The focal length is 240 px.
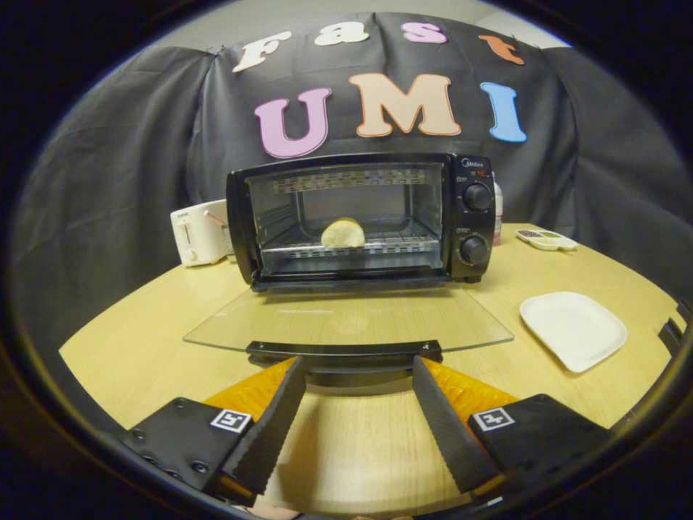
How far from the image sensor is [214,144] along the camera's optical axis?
28.90 inches

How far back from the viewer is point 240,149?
74.1cm

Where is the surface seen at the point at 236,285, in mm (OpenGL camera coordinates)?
(-199, -51, -392)

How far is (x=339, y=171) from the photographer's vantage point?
0.29 meters

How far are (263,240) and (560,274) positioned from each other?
50.9cm

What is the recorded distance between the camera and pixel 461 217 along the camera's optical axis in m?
0.26

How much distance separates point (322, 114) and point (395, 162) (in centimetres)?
60.1

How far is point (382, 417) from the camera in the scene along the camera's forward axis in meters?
0.13

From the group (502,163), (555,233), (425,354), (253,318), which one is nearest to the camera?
(425,354)

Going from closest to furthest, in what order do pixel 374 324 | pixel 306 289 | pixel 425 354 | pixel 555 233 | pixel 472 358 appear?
1. pixel 425 354
2. pixel 472 358
3. pixel 374 324
4. pixel 306 289
5. pixel 555 233

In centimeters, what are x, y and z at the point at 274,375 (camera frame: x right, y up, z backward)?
(-4.3, -7.5, -11.6)

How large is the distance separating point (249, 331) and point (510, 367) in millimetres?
284

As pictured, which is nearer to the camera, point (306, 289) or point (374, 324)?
point (374, 324)

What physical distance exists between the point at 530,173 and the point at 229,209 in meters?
0.92

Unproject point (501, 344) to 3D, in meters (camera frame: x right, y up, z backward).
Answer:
(0.153, -0.096, -0.184)

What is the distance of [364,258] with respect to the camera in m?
0.33

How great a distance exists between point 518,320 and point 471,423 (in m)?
0.22

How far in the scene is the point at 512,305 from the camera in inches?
9.60

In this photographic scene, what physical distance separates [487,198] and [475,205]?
20 millimetres

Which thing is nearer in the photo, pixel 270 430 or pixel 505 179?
pixel 270 430

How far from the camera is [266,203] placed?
33.6 cm

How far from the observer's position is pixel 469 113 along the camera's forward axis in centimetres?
55.9

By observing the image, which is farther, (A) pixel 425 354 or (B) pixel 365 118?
(B) pixel 365 118
